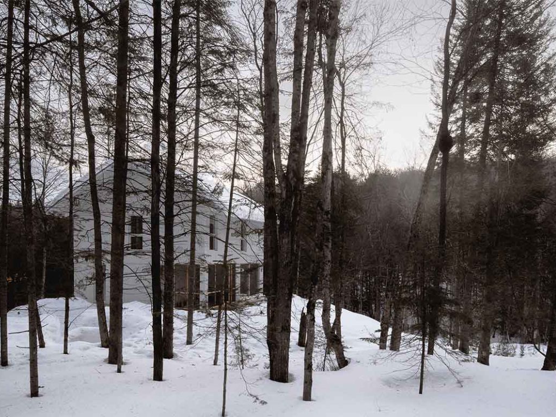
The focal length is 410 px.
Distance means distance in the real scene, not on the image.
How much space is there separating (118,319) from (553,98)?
16.4 m

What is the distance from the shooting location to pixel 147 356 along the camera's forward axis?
12.9m

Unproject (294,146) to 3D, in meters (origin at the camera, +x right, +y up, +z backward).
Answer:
(0.36, 1.35, -8.95)

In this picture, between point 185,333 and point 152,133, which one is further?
point 185,333

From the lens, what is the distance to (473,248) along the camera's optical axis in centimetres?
1823

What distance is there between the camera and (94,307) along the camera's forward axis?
778 inches

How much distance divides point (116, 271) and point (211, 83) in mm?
5075

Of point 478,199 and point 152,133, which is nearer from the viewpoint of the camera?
point 152,133

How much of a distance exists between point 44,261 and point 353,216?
14172mm

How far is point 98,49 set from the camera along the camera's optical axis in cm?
670

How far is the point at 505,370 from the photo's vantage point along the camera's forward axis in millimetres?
10073

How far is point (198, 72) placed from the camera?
1023 centimetres

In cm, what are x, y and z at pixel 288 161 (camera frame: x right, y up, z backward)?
(24, 105, -906)

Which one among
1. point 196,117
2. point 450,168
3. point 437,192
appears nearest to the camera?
point 196,117

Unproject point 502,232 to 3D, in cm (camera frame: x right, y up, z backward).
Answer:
(995, -105, -1819)

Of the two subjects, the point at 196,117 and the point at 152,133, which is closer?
the point at 152,133

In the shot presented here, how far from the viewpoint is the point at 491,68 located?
13.9m

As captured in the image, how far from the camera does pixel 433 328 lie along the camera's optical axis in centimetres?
866

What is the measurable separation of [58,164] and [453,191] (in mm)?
16434

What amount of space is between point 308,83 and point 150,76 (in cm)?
389

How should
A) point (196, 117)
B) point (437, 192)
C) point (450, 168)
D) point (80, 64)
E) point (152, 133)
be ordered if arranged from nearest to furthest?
point (152, 133), point (80, 64), point (196, 117), point (450, 168), point (437, 192)

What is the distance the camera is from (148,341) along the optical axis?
15.2 m

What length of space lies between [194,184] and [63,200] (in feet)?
41.8
